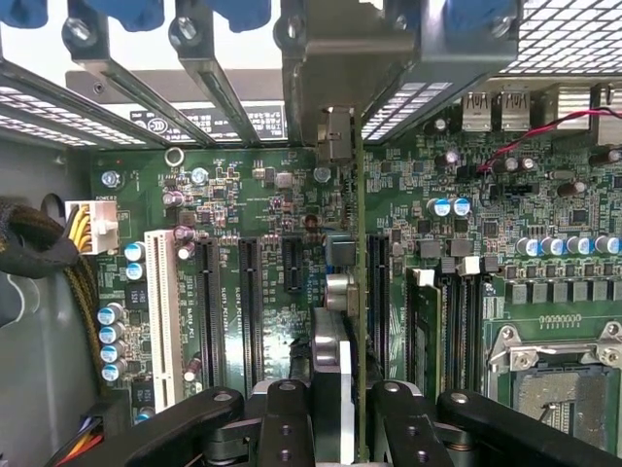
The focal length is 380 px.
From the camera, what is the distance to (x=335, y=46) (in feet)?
0.251

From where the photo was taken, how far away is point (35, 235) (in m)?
0.136

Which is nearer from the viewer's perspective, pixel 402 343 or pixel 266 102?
pixel 266 102

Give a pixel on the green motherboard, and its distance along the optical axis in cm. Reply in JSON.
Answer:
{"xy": [253, 194], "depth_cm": 18.2}

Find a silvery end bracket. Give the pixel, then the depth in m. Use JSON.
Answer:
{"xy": [335, 78], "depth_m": 0.092}

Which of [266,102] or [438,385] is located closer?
[266,102]

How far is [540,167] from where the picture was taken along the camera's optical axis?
7.35 inches

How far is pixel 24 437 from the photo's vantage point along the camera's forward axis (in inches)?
5.63

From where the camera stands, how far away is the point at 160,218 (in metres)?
0.181

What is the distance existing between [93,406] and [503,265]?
0.206 metres

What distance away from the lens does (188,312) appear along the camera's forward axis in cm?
18.4

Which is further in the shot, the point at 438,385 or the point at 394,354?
the point at 394,354

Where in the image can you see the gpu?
(361, 292)

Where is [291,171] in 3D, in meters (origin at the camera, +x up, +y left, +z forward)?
(0.031, 0.009, 0.182)

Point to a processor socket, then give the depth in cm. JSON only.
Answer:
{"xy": [554, 378], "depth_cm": 19.3}

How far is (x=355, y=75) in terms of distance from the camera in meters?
0.091

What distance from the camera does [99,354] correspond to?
18.5 centimetres

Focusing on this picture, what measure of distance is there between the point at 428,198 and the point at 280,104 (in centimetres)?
9.9

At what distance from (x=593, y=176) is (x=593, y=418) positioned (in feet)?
0.409

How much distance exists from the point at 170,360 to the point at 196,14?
0.150m

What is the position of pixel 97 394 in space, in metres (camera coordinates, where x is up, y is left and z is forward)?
(-0.078, 0.106, 0.189)
